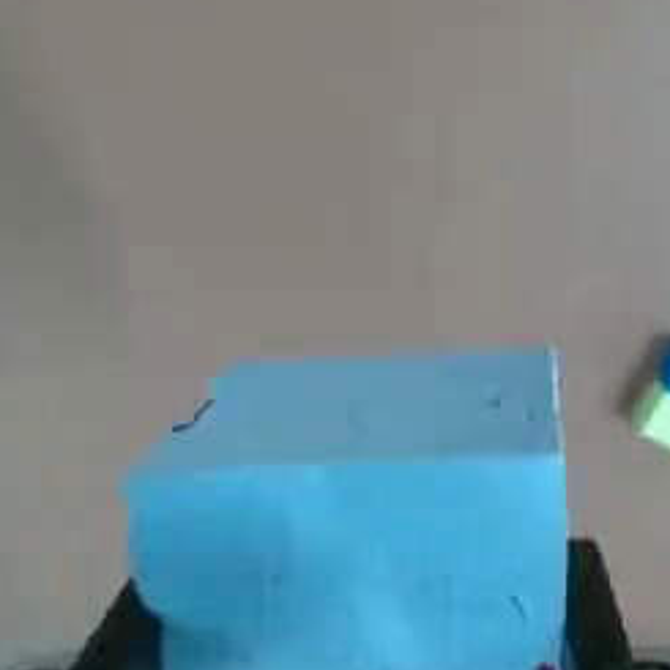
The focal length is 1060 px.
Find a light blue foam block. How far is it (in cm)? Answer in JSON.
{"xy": [354, 531], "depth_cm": 12.5}
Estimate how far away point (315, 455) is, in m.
0.128
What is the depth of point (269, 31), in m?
0.397
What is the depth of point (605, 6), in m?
0.403
